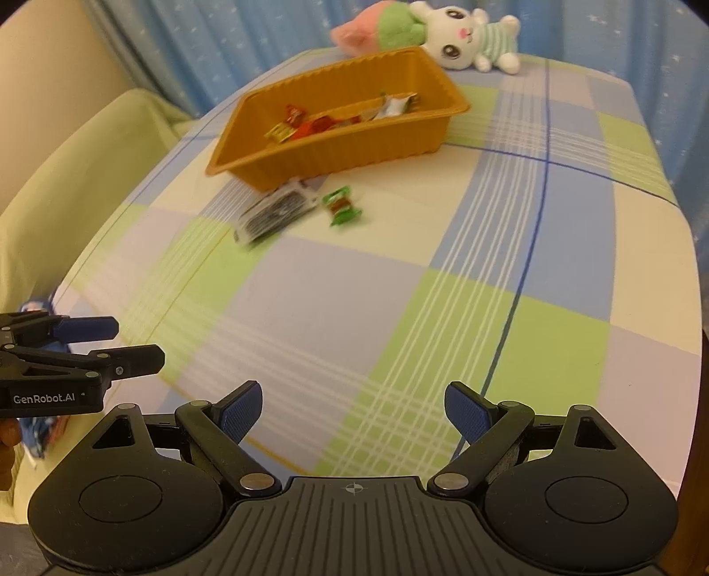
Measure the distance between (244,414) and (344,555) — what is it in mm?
78

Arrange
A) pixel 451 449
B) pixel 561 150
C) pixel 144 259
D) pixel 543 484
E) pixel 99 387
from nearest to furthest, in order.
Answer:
1. pixel 543 484
2. pixel 99 387
3. pixel 451 449
4. pixel 561 150
5. pixel 144 259

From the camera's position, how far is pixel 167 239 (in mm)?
370

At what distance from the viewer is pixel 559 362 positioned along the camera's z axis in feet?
0.61

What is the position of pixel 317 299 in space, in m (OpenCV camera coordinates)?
(-0.029, -0.005, 0.262)

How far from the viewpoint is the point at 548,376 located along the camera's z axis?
0.18 m

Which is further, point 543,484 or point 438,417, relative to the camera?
point 438,417

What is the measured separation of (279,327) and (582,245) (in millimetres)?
260

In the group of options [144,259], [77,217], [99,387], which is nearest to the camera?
[99,387]

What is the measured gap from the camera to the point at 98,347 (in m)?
0.31

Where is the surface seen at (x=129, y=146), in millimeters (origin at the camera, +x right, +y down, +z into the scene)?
(-926, -660, 1018)

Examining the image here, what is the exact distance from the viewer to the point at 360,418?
205 millimetres

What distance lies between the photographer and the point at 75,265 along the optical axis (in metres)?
0.43

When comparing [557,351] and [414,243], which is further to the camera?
[414,243]

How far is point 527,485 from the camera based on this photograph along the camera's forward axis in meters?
0.05

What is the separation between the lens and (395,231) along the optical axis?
0.915ft

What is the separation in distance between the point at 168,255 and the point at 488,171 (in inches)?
14.47

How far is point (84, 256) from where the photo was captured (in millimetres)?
435

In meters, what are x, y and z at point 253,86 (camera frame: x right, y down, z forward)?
(-0.227, -0.498, 0.605)

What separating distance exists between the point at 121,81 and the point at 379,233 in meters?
1.71

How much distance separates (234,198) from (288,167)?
93 millimetres

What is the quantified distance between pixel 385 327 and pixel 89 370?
191 millimetres
